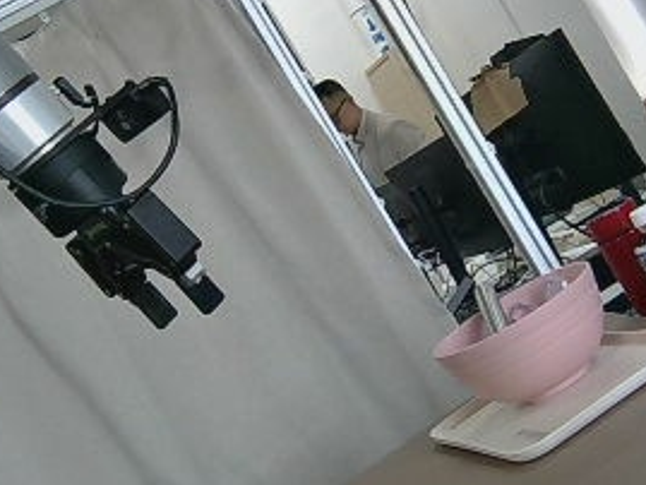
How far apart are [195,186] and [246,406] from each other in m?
0.40

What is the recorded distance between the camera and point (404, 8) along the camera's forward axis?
140.8 centimetres

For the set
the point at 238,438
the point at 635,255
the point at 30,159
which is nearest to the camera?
the point at 30,159

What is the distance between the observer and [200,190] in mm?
1969

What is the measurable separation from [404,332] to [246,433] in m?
0.33

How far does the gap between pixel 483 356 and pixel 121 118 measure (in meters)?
0.47

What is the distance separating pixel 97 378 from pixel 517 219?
0.85 metres

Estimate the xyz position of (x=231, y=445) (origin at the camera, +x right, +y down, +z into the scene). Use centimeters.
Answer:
(-15.8, 35.2, 192.4)

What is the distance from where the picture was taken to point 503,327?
1.21 meters

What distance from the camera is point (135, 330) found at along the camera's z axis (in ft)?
6.32

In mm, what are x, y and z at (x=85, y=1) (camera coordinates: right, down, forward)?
(-421, -428, 1986)

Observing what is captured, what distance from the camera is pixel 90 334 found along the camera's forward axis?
75.48 inches

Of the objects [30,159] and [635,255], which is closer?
[30,159]

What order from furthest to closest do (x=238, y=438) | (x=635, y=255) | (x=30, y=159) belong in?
(x=238, y=438) > (x=635, y=255) > (x=30, y=159)

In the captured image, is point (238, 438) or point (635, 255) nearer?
point (635, 255)

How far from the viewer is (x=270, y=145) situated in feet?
6.54

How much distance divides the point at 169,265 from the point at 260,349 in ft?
3.70

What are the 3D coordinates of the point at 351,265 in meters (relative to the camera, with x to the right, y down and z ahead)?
(0.052, 0.041, 1.987)

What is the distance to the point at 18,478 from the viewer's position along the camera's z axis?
1.87m

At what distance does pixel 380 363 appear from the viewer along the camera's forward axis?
197.2 cm

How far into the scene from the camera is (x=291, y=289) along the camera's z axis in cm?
196.9

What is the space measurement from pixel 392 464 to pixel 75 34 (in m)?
1.05
